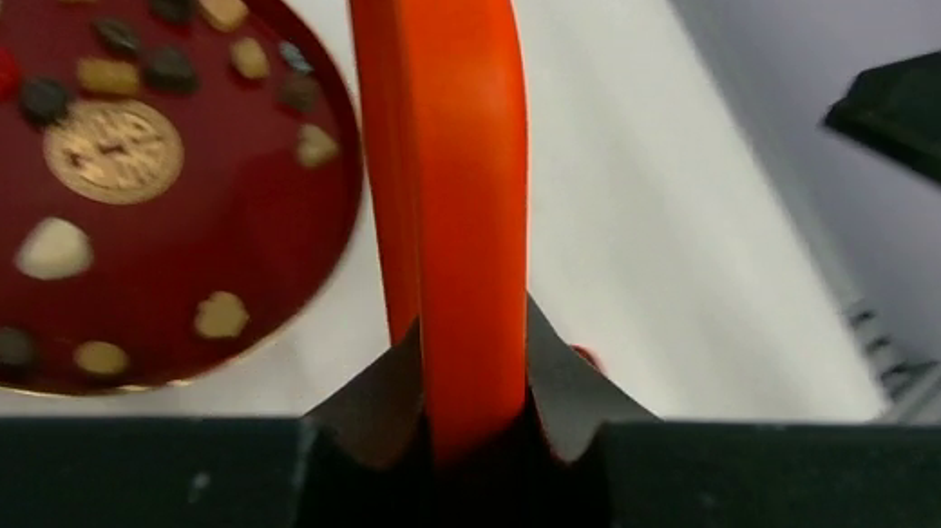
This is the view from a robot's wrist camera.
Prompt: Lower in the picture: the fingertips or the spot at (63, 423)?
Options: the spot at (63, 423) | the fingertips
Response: the spot at (63, 423)

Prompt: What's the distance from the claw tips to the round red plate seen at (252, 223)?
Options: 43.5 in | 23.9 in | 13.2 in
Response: 13.2 in

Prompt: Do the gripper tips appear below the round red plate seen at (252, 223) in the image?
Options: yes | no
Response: yes

